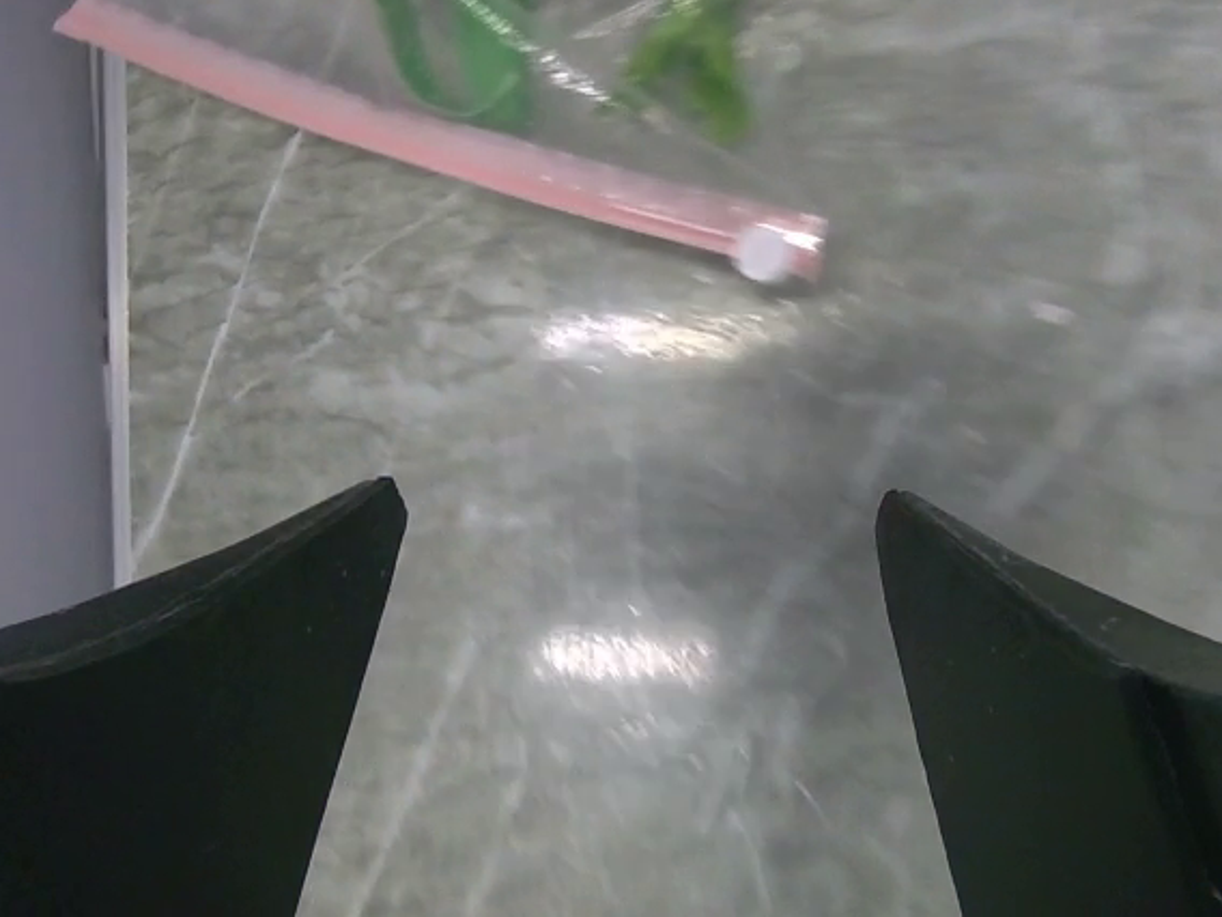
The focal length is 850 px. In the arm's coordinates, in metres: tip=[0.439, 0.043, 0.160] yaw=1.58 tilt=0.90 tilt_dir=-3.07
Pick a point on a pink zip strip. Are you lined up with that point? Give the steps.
Pink zip strip: pixel (773, 244)
Where the gripper would land if it went straight down: (687, 466)
Error right in the image ≈ 0.027 m
Error up in the image ≈ 0.063 m
Image right, in the arm's axes = (cos(yaw), sin(yaw)) = (cos(1.58), sin(1.58)) = (-0.009, 1.000)
Image up, in the arm's axes = (-sin(yaw), cos(yaw)) = (-1.000, -0.009)
Move = error right × image right + error up × image up = 0.027 × (-0.009, 1.000) + 0.063 × (-1.000, -0.009) = (-0.063, 0.026) m
Target = tip + move = (0.439, 0.043) + (-0.063, 0.026) = (0.376, 0.069) m
Length of the move = √((-0.063)² + 0.026²) = 0.068 m
Lined up (within 0.02 m)? 0.068 ≥ 0.02, so no
